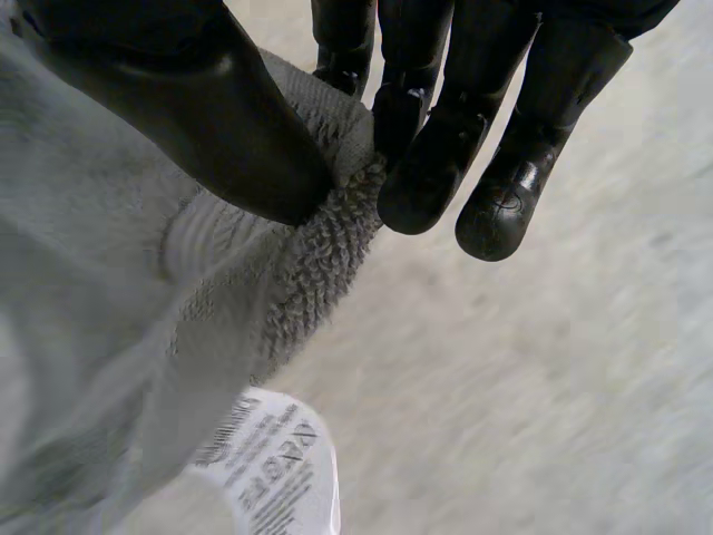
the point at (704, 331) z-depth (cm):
53.6
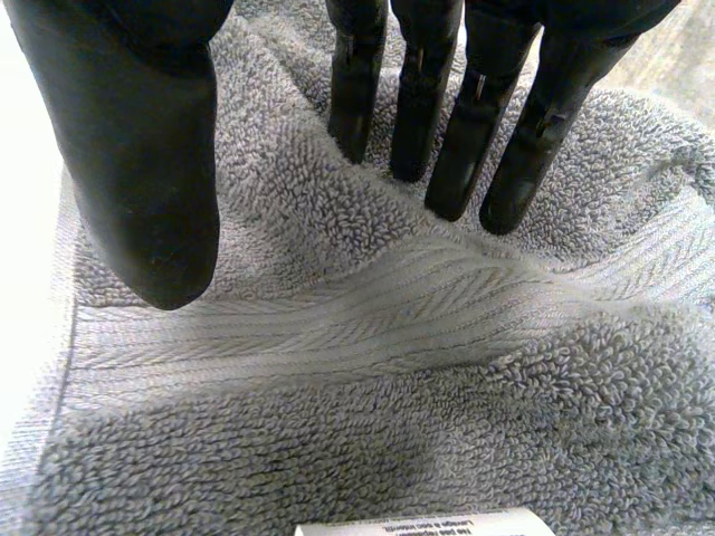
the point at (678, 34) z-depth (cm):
56.8
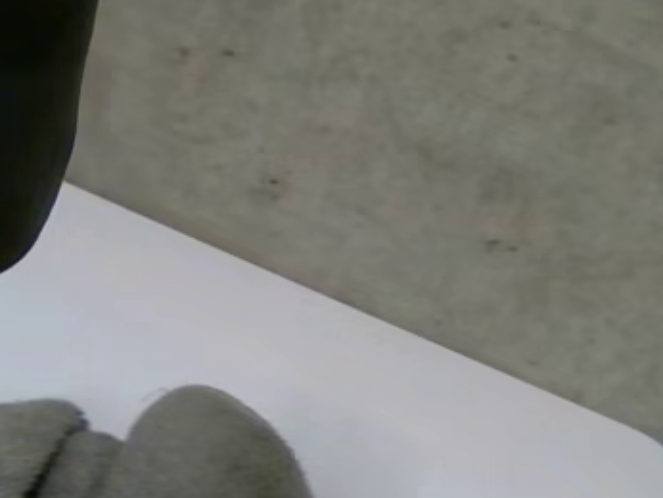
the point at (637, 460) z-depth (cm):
63.9
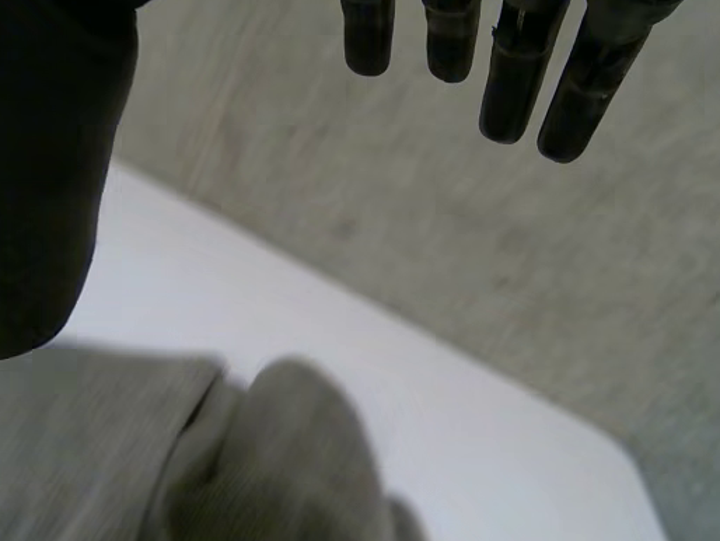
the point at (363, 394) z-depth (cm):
54.0
